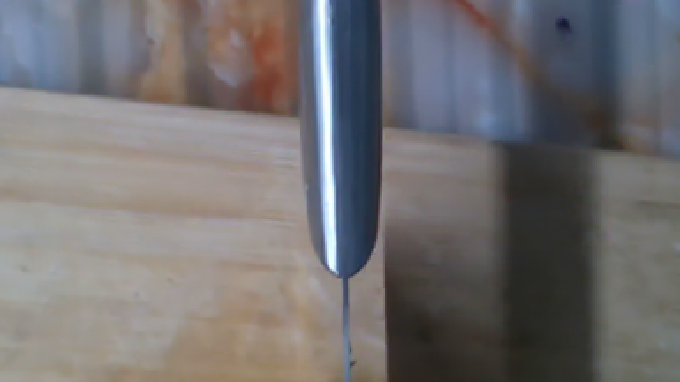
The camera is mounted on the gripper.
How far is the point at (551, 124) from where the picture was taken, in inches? about 12.3 in
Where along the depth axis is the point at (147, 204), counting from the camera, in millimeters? about 296 mm
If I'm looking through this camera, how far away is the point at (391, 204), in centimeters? about 29.5 cm
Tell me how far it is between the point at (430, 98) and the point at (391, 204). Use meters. about 0.048 m
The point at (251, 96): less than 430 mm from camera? yes
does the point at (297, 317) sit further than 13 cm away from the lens yes
